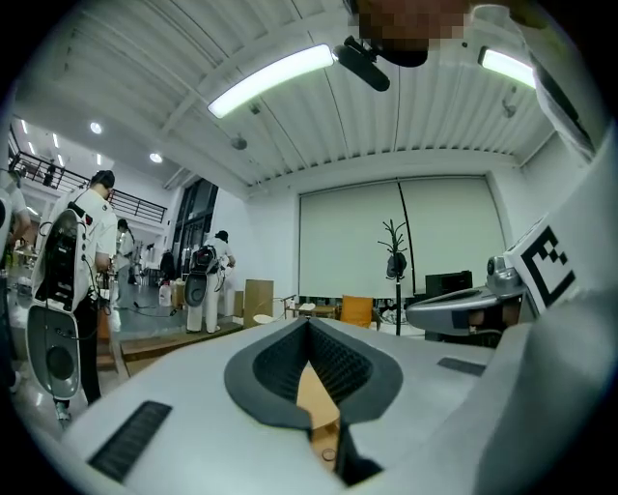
<question>Quick one: depth of pixel (283, 243), in metres? A rough figure will do. Just the number.</question>
<answer>2.4</answer>
<question>Figure out whether pixel (430, 290) or pixel (198, 168) is nearer the camera.</question>
<answer>pixel (430, 290)</answer>
<question>What's the depth of pixel (378, 280) in this frame, in metres? A rough figure will do. Just the number.</question>
<answer>2.0</answer>
<question>which one is more distant pixel (351, 141) or pixel (198, 180)</question>
<answer>pixel (198, 180)</answer>
<question>Checking: how far is pixel (411, 297) from my camera right now, in metres? A rough figure will do. Just the number.</question>
<answer>1.8</answer>
<question>What distance is there between pixel (378, 280) and pixel (430, 290), in metres? A rough figure will do. Just the number.</question>
<answer>0.7</answer>
